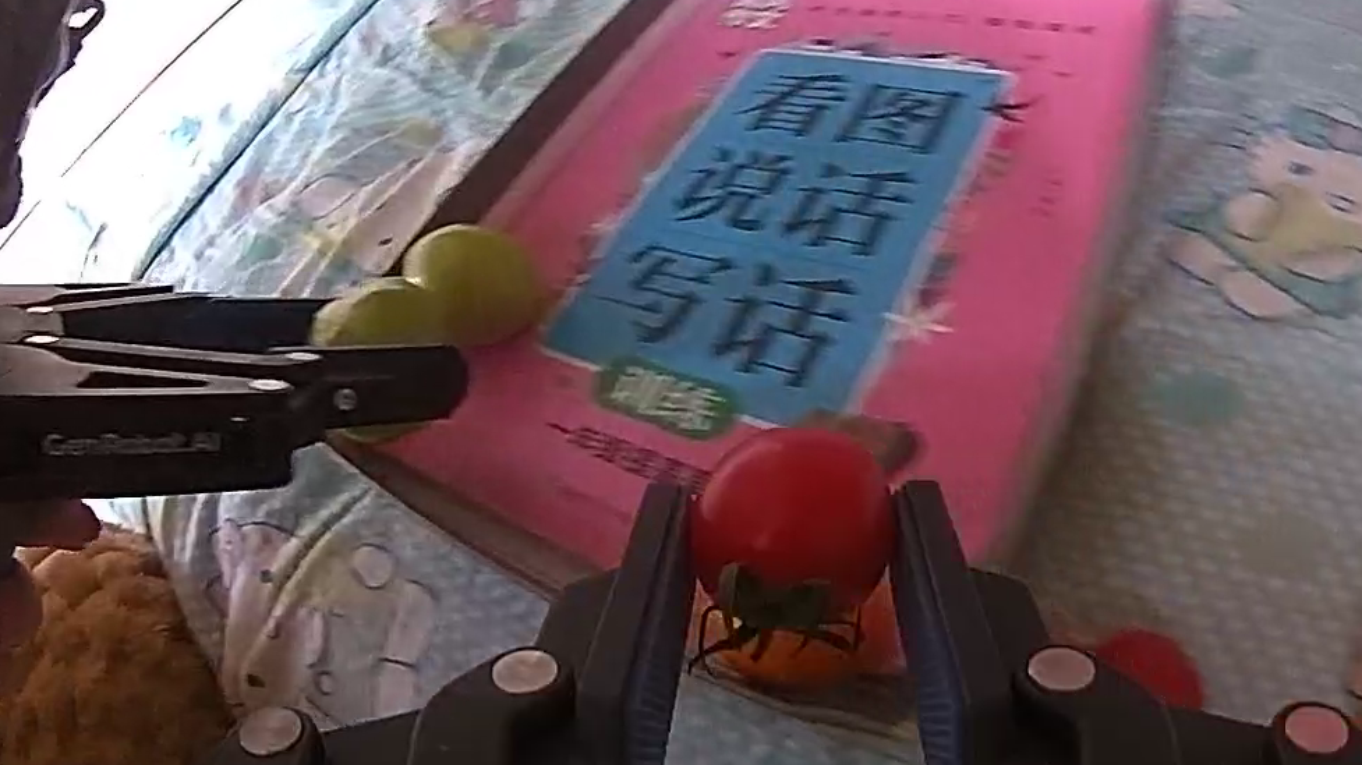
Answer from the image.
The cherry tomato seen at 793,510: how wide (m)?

0.027 m

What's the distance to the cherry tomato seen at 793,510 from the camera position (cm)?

10.8 cm

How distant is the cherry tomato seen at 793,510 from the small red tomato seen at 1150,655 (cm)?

10.8 cm

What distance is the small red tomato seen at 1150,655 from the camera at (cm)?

16.3 cm

